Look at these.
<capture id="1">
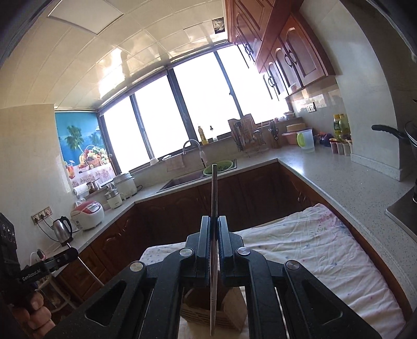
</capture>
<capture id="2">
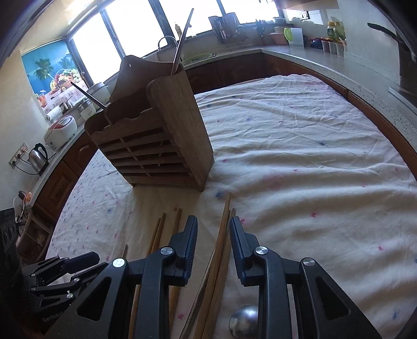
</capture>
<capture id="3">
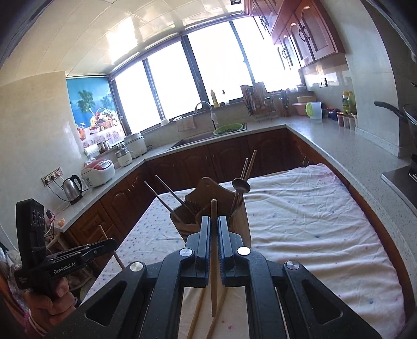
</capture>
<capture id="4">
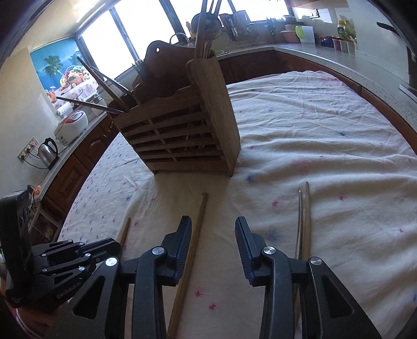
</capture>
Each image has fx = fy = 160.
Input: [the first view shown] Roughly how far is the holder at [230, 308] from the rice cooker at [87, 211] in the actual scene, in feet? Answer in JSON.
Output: {"result_ft": 4}
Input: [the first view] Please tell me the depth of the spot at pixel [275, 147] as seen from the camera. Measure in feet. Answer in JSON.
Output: {"result_ft": 5}
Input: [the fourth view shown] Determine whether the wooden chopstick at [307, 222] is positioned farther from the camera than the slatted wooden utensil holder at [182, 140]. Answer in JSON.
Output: {"result": false}
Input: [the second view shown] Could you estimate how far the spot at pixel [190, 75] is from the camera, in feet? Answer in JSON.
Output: {"result_ft": 3}
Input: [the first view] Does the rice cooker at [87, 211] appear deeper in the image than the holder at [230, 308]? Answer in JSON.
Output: {"result": true}
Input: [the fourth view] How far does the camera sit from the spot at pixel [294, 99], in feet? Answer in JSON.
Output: {"result_ft": 1}
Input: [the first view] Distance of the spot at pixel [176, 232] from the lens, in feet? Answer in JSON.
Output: {"result_ft": 5}
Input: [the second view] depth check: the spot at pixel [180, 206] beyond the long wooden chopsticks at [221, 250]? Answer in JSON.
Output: {"result": true}
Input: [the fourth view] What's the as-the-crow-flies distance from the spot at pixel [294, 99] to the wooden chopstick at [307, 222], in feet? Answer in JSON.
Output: {"result_ft": 1}
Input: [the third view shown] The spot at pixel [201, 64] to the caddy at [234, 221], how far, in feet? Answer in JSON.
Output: {"result_ft": 7}
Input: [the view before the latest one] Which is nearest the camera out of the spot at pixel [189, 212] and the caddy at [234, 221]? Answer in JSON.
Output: {"result": "caddy at [234, 221]"}
